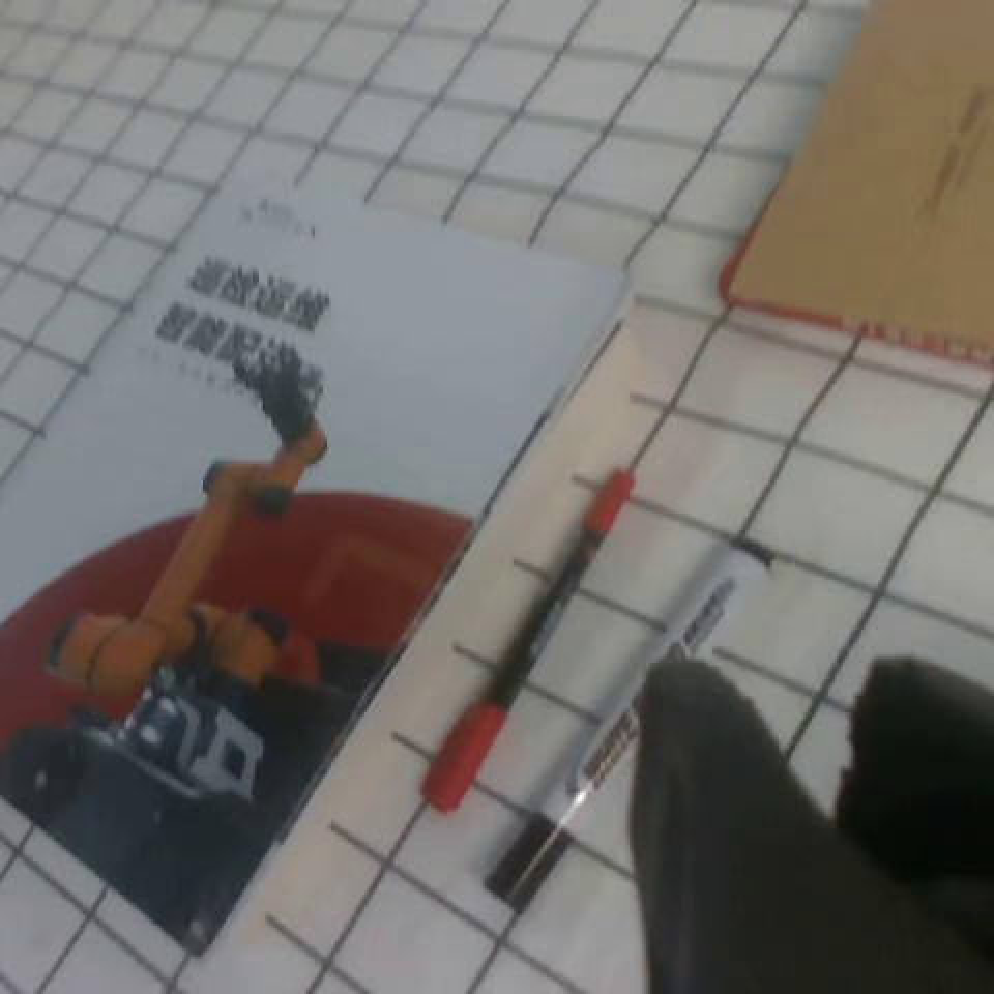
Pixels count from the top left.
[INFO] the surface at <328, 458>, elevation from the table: 3.9 centimeters.
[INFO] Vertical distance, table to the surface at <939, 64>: 2.8 centimeters.
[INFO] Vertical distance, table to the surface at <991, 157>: 2.6 centimeters.
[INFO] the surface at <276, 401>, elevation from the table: 4.0 centimeters.
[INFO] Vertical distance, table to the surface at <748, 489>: 0.0 centimeters.
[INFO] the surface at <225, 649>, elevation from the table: 4.0 centimeters.
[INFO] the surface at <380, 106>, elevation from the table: 0.0 centimeters.
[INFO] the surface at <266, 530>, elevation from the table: 4.0 centimeters.
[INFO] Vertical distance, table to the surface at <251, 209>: 3.9 centimeters.
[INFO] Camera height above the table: 39.8 centimeters.
